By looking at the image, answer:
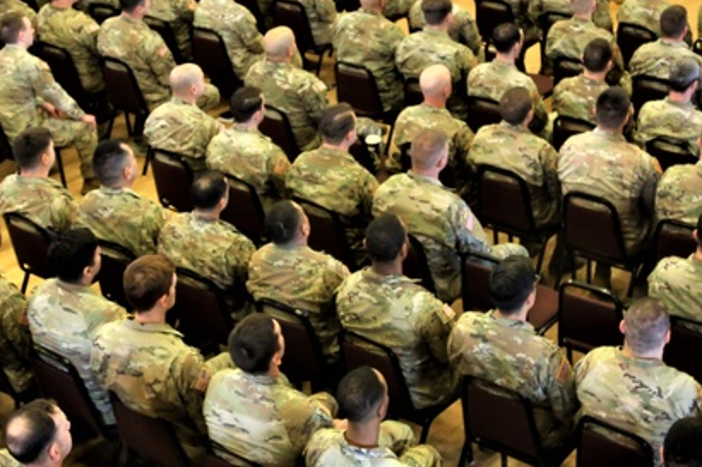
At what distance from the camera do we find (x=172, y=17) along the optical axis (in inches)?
370

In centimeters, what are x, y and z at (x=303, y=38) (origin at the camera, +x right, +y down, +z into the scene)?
(-35, -146, 962)

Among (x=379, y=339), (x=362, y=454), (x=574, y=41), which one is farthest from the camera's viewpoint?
(x=574, y=41)

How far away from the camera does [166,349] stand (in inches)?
200

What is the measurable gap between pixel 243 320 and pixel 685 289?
1914mm

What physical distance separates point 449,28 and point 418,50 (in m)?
0.69

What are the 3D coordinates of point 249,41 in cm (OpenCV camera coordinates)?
(-71, -133, 893)

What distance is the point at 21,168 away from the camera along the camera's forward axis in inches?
252

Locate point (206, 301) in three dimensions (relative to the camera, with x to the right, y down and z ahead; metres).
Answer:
(-0.64, 0.30, 5.75)

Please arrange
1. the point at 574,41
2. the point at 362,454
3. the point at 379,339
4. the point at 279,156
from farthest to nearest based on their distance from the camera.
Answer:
the point at 574,41 > the point at 279,156 > the point at 379,339 > the point at 362,454

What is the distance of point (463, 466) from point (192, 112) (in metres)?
2.53

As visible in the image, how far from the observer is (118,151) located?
600cm

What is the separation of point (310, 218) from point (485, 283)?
1.03m

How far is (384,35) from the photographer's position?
329 inches

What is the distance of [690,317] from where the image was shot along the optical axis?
5.43m

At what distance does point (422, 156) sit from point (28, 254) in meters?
2.06

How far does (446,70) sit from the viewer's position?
269 inches

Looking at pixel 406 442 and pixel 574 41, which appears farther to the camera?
pixel 574 41

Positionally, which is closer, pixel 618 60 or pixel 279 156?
pixel 279 156

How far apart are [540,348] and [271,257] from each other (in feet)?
4.20

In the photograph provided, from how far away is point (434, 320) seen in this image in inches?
209

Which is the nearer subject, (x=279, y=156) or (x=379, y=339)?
(x=379, y=339)

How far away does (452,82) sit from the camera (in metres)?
7.97
